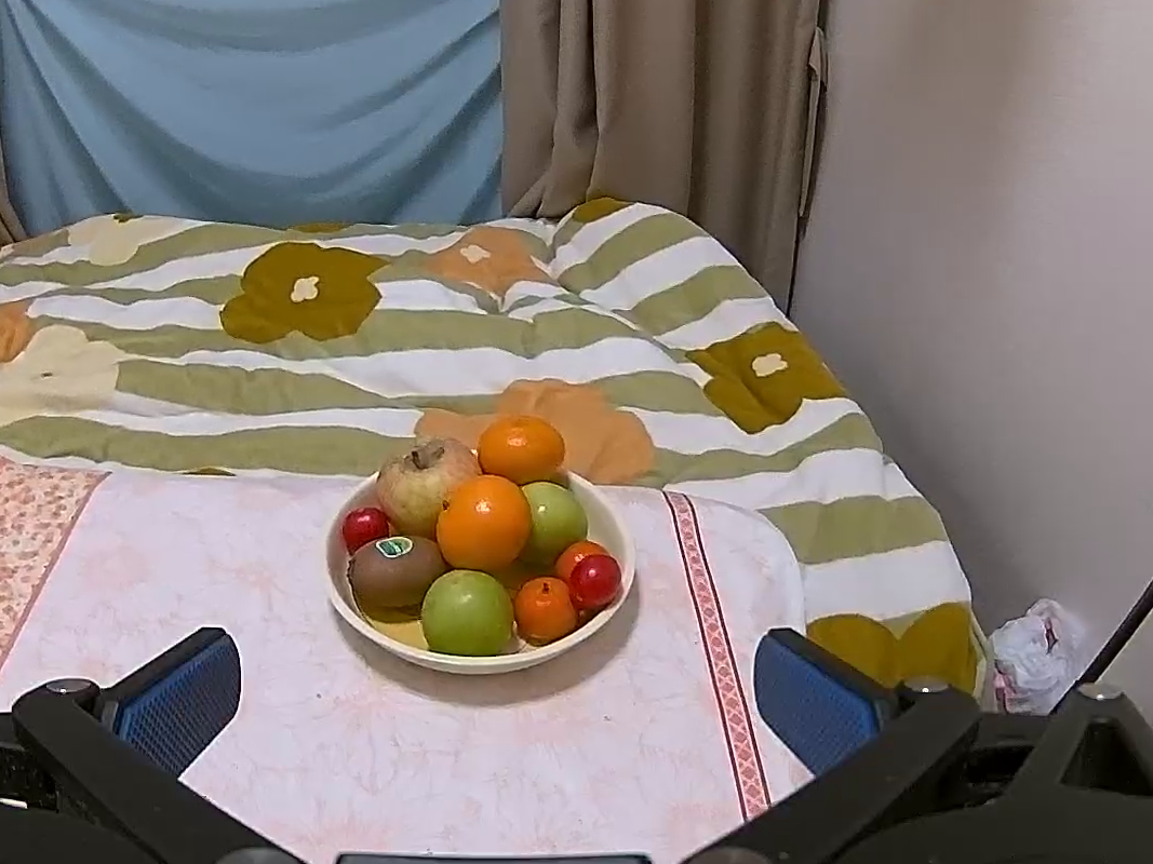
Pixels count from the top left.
If this photo were flipped top-to-bottom, on which side would the bowl at pixel (398, 636) appear, right or left?
Answer: Left.
To slide the kiwi away from the centre of the photo, which side of it should you push on, left or right?
Answer: Right.
For the longest reach from an image edge to the kiwi, should the arm enter from the right or left edge?
Answer: Right.
